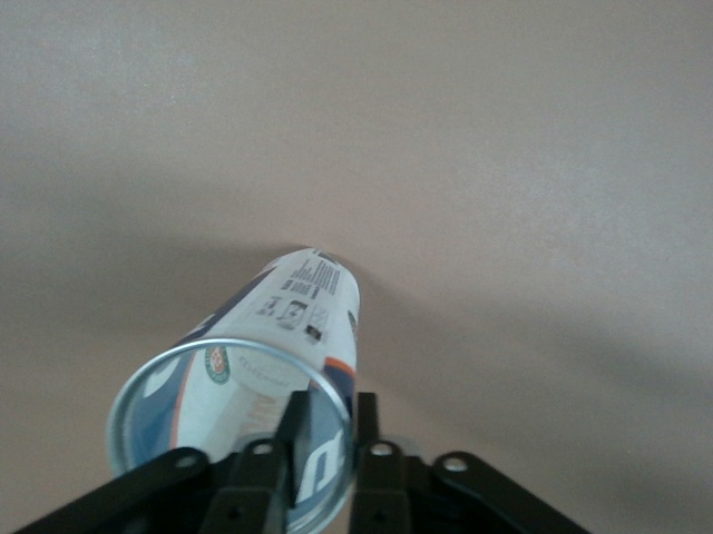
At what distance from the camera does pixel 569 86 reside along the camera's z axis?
1.014ft

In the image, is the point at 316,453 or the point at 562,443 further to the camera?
the point at 562,443

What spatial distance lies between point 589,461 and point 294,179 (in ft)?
1.100

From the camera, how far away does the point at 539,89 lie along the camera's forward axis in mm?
309

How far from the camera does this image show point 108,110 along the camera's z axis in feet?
1.005

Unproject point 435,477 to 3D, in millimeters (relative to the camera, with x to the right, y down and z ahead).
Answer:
(19, 52, 109)

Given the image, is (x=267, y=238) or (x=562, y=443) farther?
(x=562, y=443)

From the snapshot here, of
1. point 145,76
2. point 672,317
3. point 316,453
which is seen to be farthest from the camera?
point 672,317

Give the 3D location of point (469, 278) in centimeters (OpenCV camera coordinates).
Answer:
(8.4, 0.5, 33.2)

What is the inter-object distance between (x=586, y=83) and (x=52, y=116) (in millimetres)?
384

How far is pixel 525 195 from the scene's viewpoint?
1.056 feet

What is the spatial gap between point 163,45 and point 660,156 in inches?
14.52

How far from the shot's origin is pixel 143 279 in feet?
1.076

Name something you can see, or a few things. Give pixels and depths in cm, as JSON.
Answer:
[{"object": "can", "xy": [302, 302], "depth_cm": 17.5}]

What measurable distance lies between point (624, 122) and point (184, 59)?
320mm

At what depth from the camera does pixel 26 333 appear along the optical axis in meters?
0.333

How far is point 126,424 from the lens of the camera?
0.142 metres

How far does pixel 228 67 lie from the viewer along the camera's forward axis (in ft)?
0.993
